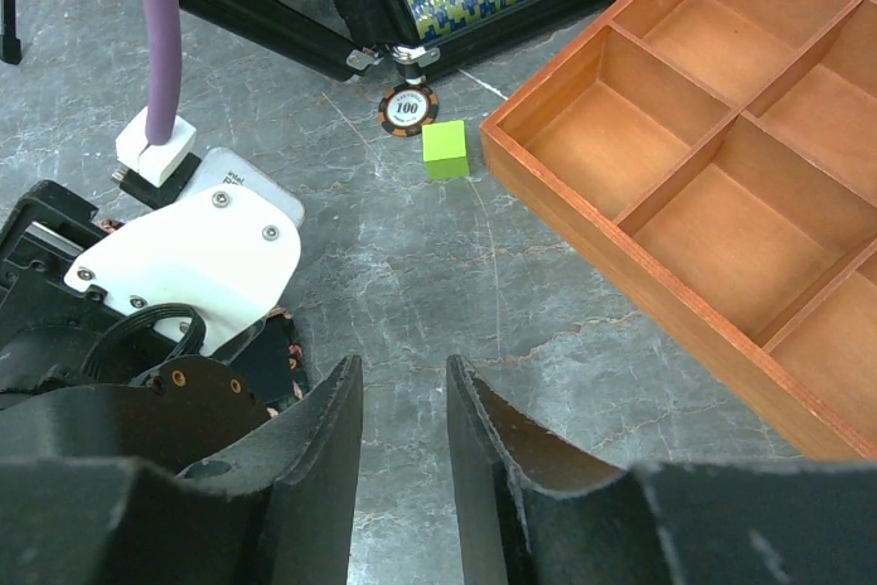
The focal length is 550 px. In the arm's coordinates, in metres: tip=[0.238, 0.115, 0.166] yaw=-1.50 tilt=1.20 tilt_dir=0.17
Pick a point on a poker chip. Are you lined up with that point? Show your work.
Poker chip: at (410, 101)
Going straight down, the gripper lands at: (473, 418)
Offset right in the image ~ -0.034 m
Offset up in the image ~ 0.203 m
Image right, in the arm's axes = (cos(yaw), sin(yaw)) = (cos(-1.50), sin(-1.50)) = (0.071, -0.997)
Image up, in the arm's axes = (-sin(yaw), cos(yaw)) = (0.997, 0.071)
Move = offset right * image right + offset up * image up = -0.034 * (0.071, -0.997) + 0.203 * (0.997, 0.071) = (0.200, 0.048) m
Goal = tip + move = (0.238, 0.115) + (0.200, 0.048) = (0.438, 0.163) m
Length of the move = sqrt(0.200**2 + 0.048**2) = 0.206 m
Lined up (within 0.02 m)? 0.206 >= 0.02, so no
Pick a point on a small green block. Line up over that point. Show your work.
Small green block: at (444, 133)
Going straight down, the gripper lands at: (473, 418)
Offset right in the image ~ -0.009 m
Offset up in the image ~ 0.162 m
Image right, in the arm's axes = (cos(yaw), sin(yaw)) = (cos(-1.50), sin(-1.50)) = (0.071, -0.997)
Image up, in the arm's axes = (-sin(yaw), cos(yaw)) = (0.997, 0.071)
Move = offset right * image right + offset up * image up = -0.009 * (0.071, -0.997) + 0.162 * (0.997, 0.071) = (0.161, 0.020) m
Goal = tip + move = (0.238, 0.115) + (0.161, 0.020) = (0.399, 0.135) m
Length of the move = sqrt(0.161**2 + 0.020**2) = 0.162 m
Lined up before the move (within 0.02 m)? 0.162 >= 0.02, so no
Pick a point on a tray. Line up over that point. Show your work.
Tray: at (717, 144)
Going straight down, the gripper lands at: (473, 418)
Offset right in the image ~ 0.134 m
Offset up in the image ~ 0.132 m
Image right, in the arm's axes = (cos(yaw), sin(yaw)) = (cos(-1.50), sin(-1.50)) = (0.071, -0.997)
Image up, in the arm's axes = (-sin(yaw), cos(yaw)) = (0.997, 0.071)
Move = offset right * image right + offset up * image up = 0.134 * (0.071, -0.997) + 0.132 * (0.997, 0.071) = (0.141, -0.124) m
Goal = tip + move = (0.238, 0.115) + (0.141, -0.124) = (0.379, -0.009) m
Length of the move = sqrt(0.141**2 + (-0.124)**2) = 0.188 m
Lined up before the move (within 0.02 m)? 0.188 >= 0.02, so no
